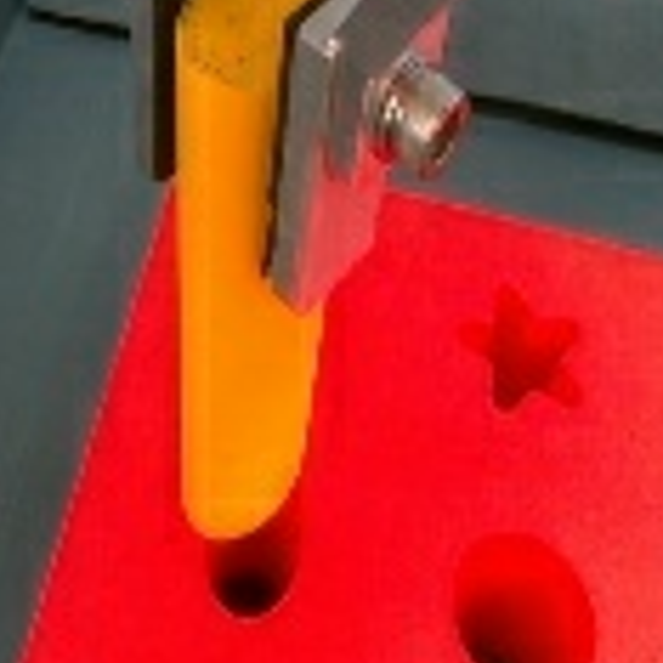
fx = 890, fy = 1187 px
Distance of pixel (x=19, y=456) from the lens? Tell me briefly.
Answer:
Estimated at 288 mm.
Check whether the distance from the camera to pixel (x=303, y=626) is below 100 mm.
Answer:
No
Pixel (x=246, y=59) from pixel (x=410, y=648), distance? Tell me briefly.
Answer:
About 133 mm apart.
Could you figure out which of pixel (x=410, y=648) and pixel (x=246, y=59) is farther away? Tell me briefly.
Answer:
Pixel (x=410, y=648) is further away.
Pixel (x=558, y=195) vs pixel (x=637, y=359): is the first one nearer the camera?
Answer:
No
What's the spatial distance between pixel (x=558, y=195) and pixel (x=19, y=456)? Tell me briefly.
Answer:
Best guess: 230 mm.
How far is pixel (x=558, y=626) from me, looking through this camera? Tell me briefly.
Answer:
245 mm from the camera.
